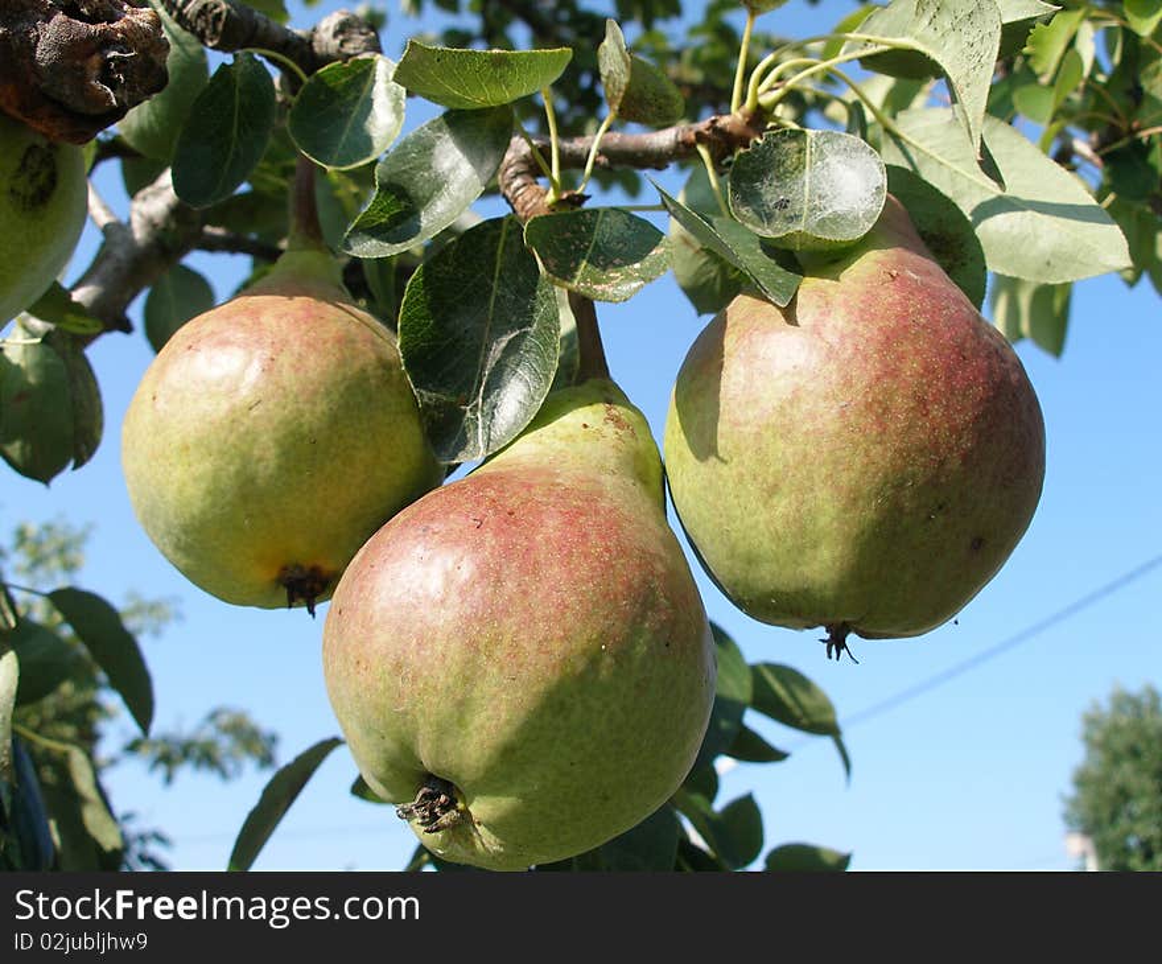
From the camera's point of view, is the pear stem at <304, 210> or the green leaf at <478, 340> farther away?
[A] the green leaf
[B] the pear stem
[B] the pear stem

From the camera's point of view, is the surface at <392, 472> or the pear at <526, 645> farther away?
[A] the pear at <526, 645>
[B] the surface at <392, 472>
[B] the surface at <392, 472>

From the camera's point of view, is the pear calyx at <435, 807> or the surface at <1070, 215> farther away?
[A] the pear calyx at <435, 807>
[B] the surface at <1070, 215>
[B] the surface at <1070, 215>

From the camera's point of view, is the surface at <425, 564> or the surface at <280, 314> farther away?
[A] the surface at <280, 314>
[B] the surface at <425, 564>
[A] the surface at <280, 314>

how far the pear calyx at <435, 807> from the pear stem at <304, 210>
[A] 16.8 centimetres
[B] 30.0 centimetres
[A] 16.8 centimetres

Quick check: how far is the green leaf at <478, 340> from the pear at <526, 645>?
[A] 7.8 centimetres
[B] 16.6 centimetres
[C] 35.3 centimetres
[A] 7.8 centimetres

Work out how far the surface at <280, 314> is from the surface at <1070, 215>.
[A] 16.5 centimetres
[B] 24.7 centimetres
[A] 16.5 centimetres

